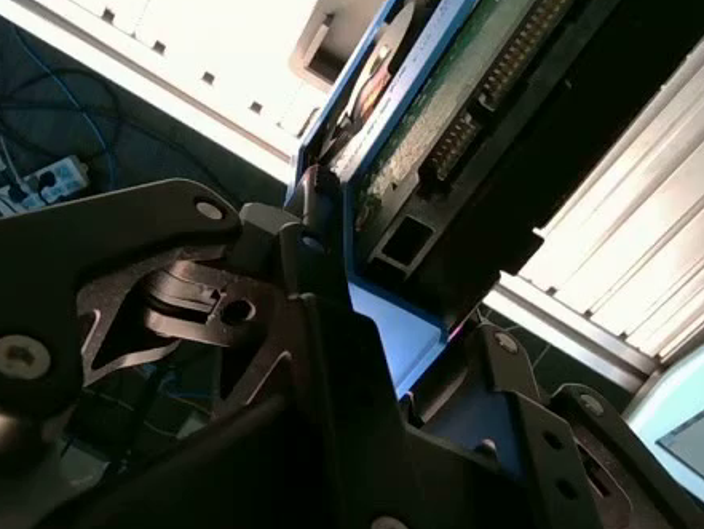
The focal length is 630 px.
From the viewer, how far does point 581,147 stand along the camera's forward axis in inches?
4.67

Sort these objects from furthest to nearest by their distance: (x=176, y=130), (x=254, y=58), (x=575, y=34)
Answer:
1. (x=176, y=130)
2. (x=254, y=58)
3. (x=575, y=34)

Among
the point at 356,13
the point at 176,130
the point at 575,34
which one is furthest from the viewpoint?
the point at 176,130

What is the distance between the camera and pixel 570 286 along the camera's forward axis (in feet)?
1.730

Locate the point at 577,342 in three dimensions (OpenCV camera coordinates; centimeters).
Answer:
(19.4, 6.8, 55.2)

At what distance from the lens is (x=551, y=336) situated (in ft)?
1.805

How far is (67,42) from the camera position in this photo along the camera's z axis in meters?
0.443

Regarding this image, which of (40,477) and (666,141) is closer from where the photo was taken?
(40,477)

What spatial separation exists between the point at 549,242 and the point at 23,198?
1.253 metres

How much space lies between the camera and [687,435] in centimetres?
55.4

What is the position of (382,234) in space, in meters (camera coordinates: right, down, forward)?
(0.006, -0.006, 0.130)

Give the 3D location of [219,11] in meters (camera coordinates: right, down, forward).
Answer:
(-0.092, -0.174, 0.434)

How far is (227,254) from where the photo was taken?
0.112 metres

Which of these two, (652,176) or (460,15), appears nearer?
(460,15)

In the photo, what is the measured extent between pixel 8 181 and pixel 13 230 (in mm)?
1500

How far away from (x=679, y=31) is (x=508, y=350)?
0.064m

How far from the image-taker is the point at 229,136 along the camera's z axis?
18.71 inches

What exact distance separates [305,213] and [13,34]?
136.2 centimetres

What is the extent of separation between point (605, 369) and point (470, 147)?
499 millimetres

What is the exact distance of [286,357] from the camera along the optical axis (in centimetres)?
9.4

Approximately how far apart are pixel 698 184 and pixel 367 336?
1.537 feet

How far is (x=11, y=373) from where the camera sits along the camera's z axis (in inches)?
2.57

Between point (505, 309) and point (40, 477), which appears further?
point (505, 309)
